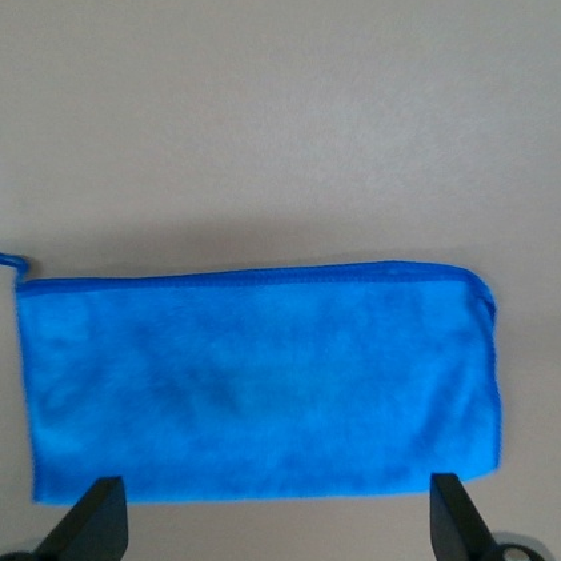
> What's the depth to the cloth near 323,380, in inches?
Roughly 12 in.
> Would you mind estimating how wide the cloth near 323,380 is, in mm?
Roughly 144 mm.
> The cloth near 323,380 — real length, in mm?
Roughly 285 mm.
